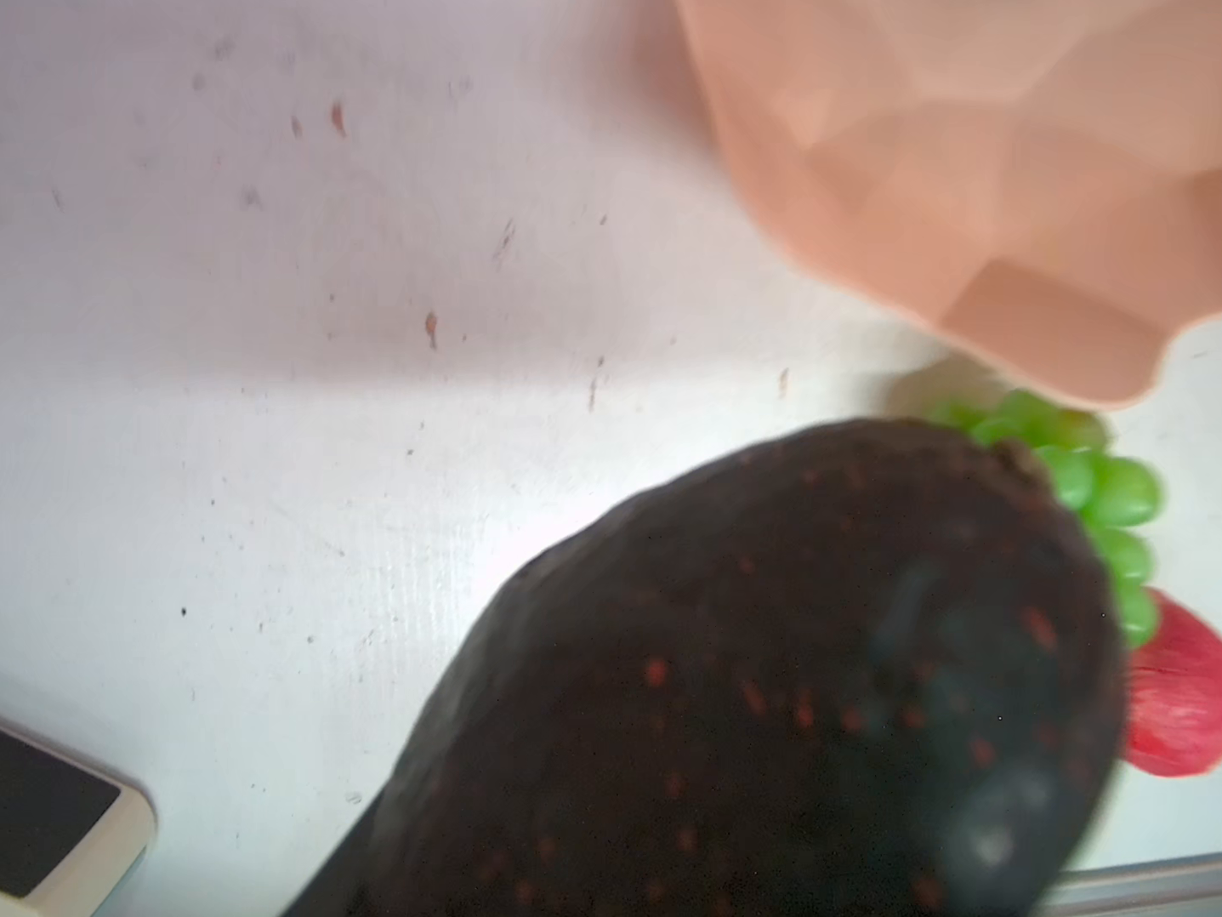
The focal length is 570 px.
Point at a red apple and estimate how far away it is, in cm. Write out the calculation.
Location: (1186, 717)
Opposite edges: (1184, 774), (1193, 613)
Apparent size = sqrt((1193 - 1184)^2 + (774 - 613)^2) = 161 px
Real size ≈ 5.4 cm
Distance from the camera = focal length * real size / apparent size = 570 * 5.4 / 161 = 19.1 cm
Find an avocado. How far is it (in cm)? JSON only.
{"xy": [772, 717], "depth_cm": 5.2}
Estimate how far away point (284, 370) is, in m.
0.18
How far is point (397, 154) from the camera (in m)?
0.18
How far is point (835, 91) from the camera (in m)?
0.18
